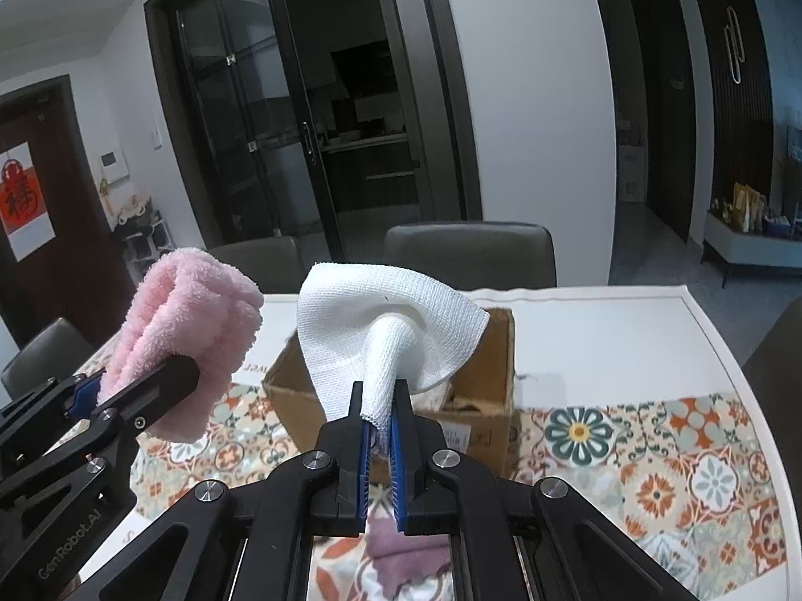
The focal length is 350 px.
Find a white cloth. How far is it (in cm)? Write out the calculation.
Position in the image: (373, 326)
Edge pixels: (297, 300), (439, 382)
Span in the image = sqrt((439 - 297)^2 + (382 - 300)^2) = 164 px
Physical span ≈ 6.1 cm
Distance = focal length * physical span / span in the image = 350 * 6.1 / 164 = 13.0 cm
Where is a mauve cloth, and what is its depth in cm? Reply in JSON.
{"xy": [402, 559], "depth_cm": 25.9}
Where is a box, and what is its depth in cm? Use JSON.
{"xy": [475, 421], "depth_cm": 24.6}
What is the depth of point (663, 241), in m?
2.02
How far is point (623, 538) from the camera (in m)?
0.04
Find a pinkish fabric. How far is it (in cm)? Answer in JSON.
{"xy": [193, 305], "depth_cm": 12.5}
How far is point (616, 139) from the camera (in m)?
1.02
